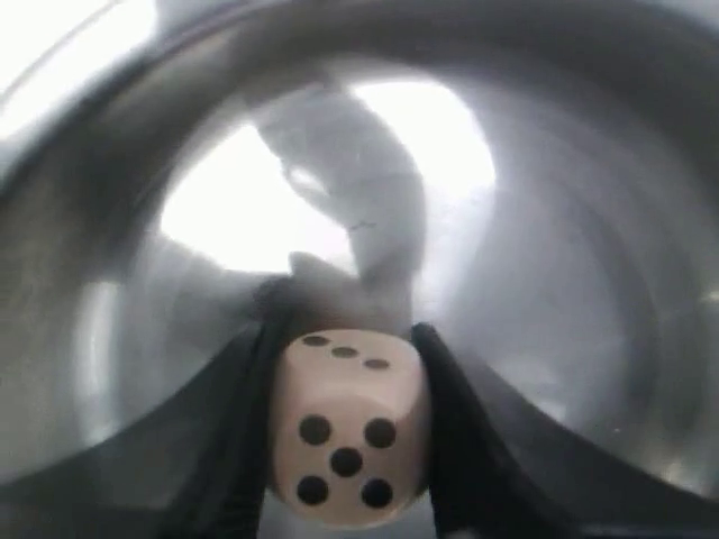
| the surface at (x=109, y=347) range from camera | 12 centimeters |
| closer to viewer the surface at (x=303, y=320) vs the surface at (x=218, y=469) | the surface at (x=218, y=469) |
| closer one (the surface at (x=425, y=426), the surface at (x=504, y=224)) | the surface at (x=425, y=426) |
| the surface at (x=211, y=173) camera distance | 12 centimeters |
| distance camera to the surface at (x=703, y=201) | 11 centimeters |
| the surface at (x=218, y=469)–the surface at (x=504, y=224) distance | 8 centimeters |
